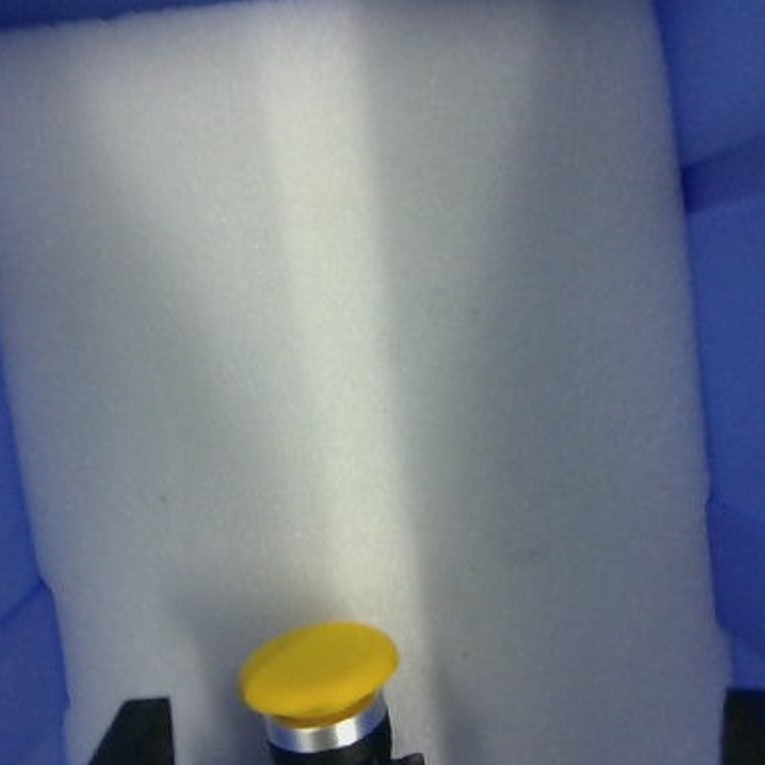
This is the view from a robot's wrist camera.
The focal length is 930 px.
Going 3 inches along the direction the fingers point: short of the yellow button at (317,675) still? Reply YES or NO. NO
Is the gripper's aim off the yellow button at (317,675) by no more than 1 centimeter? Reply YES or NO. NO
